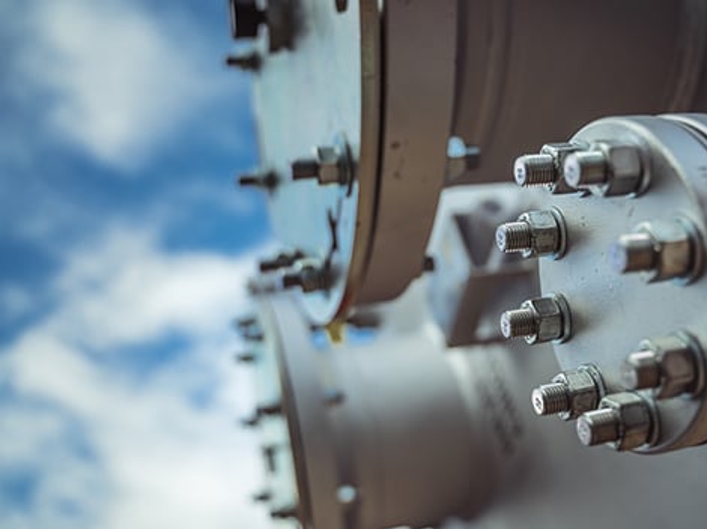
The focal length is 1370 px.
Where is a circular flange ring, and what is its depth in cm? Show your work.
Pixel: (665, 301)
Edges: (635, 117), (692, 445)
Span in the image = √((692 - 635)² + (445 - 117)²) = 333 px
True span ≈ 20.7 cm
Distance = focal length × true span / span in the image = 1370 × 20.7 / 333 = 85.2 cm
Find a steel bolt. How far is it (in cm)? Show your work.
Pixel: (656, 250)
Edges: (608, 256), (697, 245)
Span in the image = √((697 - 608)² + (256 - 245)²) = 90 px
True span ≈ 5.4 cm
Distance = focal length × true span / span in the image = 1370 × 5.4 / 90 = 82.2 cm
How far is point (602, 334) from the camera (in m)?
0.922
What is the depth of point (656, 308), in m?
0.869
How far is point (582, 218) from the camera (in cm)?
92.1
